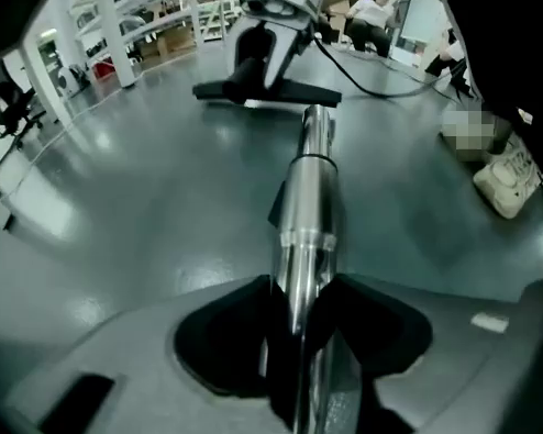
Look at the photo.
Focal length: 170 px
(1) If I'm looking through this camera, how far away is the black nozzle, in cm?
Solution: 17.7 centimetres, roughly.
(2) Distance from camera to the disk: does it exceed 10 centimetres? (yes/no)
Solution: I don't see the disk anywhere in the frame.
